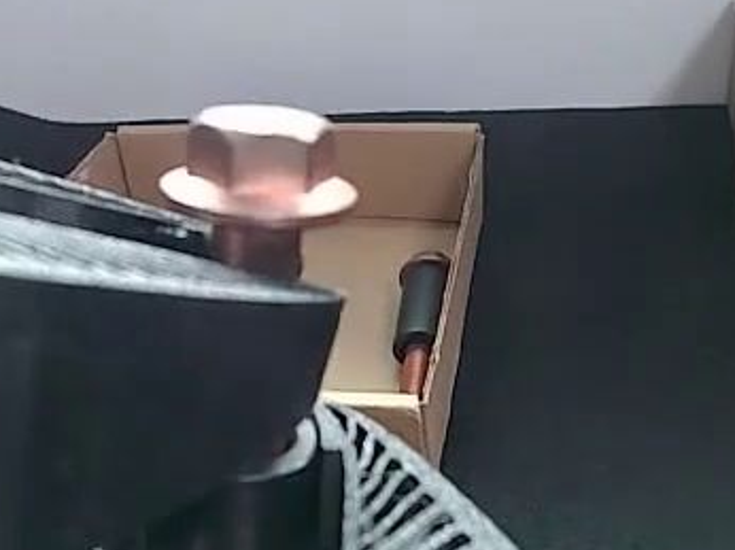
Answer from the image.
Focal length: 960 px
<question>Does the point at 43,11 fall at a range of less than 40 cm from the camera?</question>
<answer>no</answer>
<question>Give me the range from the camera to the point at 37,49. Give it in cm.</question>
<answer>The depth is 50.1 cm.</answer>
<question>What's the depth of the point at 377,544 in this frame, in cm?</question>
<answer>Roughly 10.1 cm from the viewpoint.</answer>
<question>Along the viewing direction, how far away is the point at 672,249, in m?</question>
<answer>Roughly 0.372 m from the viewpoint.</answer>
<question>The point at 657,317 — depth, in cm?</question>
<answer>34.0 cm or so.</answer>
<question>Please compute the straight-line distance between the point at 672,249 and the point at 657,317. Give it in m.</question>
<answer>It comes to 0.043 m.</answer>
